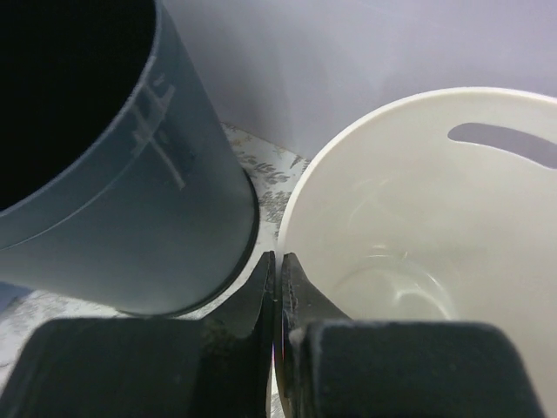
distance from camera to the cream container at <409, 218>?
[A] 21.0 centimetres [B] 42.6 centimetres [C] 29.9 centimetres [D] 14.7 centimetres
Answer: A
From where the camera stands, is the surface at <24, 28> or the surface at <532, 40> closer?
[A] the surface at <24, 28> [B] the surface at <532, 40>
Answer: B
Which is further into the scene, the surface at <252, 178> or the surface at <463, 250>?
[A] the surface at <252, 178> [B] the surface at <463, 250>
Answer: A
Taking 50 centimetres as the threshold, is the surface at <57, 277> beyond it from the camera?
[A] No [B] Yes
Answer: A
